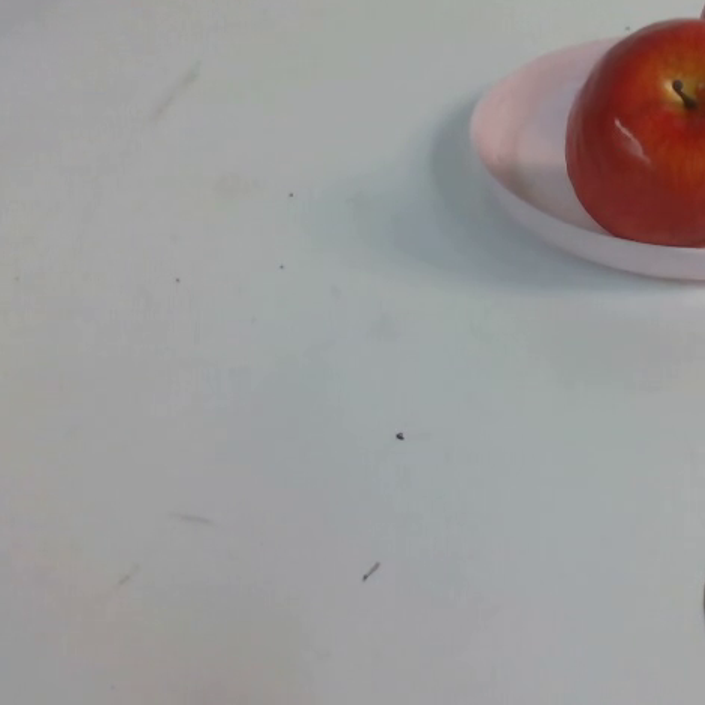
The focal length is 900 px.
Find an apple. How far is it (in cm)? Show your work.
Pixel: (686, 118)
Endpoints: (683, 20), (683, 245)
Apparent size = 245 - 20 = 225 px
True size ≈ 7.6 cm
Depth = focal length × true size / apparent size = 900 × 7.6 / 225 = 30.4 cm
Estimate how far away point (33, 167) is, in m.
0.45
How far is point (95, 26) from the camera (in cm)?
57.2
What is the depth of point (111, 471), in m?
0.29
